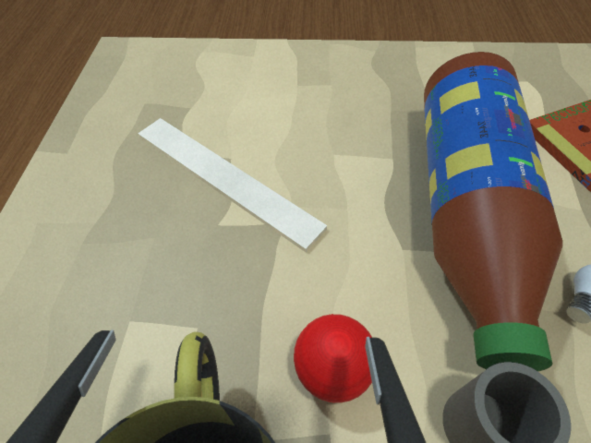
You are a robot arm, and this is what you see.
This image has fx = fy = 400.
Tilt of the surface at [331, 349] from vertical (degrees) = 79 deg
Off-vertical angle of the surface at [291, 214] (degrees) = 90 deg
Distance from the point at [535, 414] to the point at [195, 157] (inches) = 10 in
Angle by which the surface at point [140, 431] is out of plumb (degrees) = 2 deg
